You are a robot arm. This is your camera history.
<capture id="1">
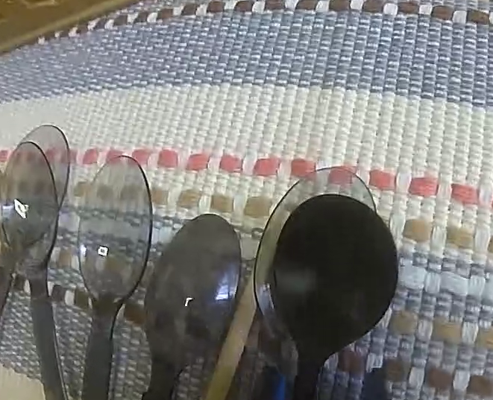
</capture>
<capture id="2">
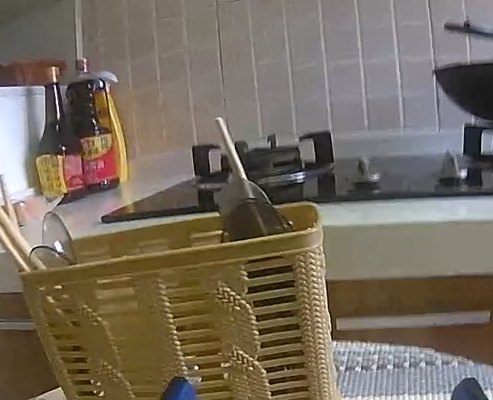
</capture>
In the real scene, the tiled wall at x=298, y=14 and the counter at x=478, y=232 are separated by 731 millimetres, point to point.
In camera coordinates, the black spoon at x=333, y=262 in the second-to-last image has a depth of 118 millimetres.
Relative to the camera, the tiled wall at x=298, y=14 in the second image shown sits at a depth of 934 millimetres.
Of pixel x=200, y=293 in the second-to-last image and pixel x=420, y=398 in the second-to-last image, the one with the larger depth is pixel x=200, y=293 in the second-to-last image.
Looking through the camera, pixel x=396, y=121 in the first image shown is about 143 millimetres away.
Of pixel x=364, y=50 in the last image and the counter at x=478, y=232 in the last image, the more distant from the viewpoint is pixel x=364, y=50 in the last image.
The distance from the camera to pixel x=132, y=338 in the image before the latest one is 154 millimetres.
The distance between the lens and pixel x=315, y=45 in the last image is 937 millimetres.
